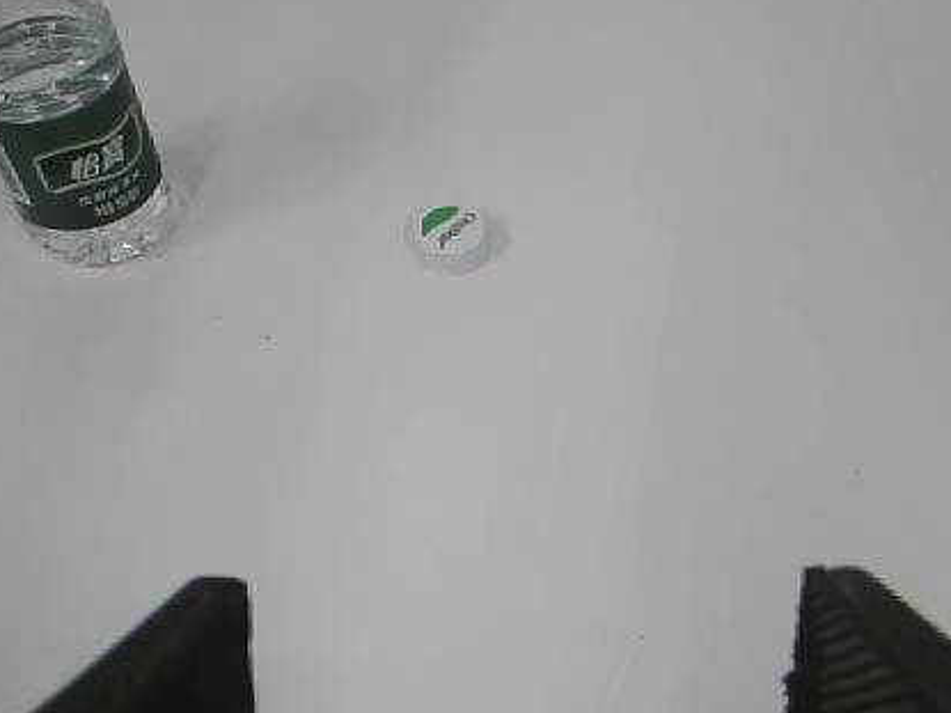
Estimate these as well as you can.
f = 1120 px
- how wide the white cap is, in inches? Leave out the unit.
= 1.3
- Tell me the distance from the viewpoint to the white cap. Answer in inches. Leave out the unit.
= 17.8
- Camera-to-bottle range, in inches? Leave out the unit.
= 14.7
